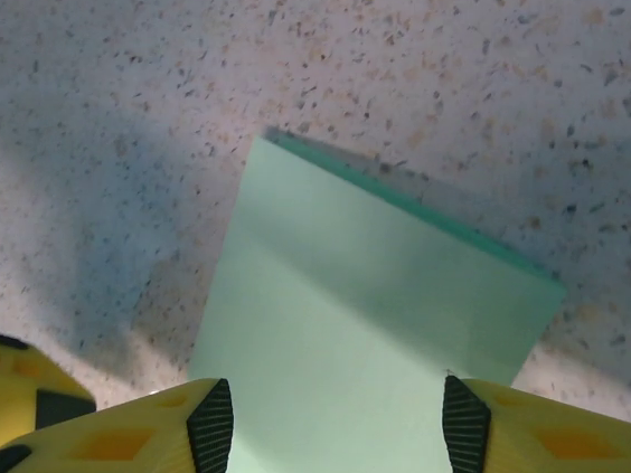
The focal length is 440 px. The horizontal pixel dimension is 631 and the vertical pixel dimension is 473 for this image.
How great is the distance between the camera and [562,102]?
9.9 centimetres

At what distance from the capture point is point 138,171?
0.17 m

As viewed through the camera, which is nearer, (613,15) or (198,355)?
(613,15)

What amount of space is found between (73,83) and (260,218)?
0.11 metres

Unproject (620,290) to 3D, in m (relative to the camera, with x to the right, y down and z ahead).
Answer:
(0.070, 0.012, 0.097)

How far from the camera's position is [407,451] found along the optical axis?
12.7cm

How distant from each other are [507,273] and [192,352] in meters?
0.12

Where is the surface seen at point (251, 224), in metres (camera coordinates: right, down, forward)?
(-0.021, -0.004, 0.147)

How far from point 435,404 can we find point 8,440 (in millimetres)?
151

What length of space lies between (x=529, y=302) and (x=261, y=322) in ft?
0.28

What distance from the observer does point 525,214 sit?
0.347 ft

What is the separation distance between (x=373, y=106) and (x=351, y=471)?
0.11 meters

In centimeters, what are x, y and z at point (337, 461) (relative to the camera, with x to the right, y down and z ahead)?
(0.7, 7.2, 14.0)

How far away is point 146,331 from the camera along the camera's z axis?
179 mm

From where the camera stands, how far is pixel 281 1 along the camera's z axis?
0.434ft

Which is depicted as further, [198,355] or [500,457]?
[198,355]

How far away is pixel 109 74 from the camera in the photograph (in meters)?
0.17

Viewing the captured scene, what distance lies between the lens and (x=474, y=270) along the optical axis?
11.3 cm

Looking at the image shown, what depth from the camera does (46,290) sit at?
0.21 metres

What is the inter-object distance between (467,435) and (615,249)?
0.06m

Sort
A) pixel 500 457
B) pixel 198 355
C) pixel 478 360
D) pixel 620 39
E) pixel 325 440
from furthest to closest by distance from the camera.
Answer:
pixel 198 355 > pixel 325 440 > pixel 478 360 > pixel 620 39 > pixel 500 457

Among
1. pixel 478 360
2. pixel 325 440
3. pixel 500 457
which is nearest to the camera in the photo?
pixel 500 457
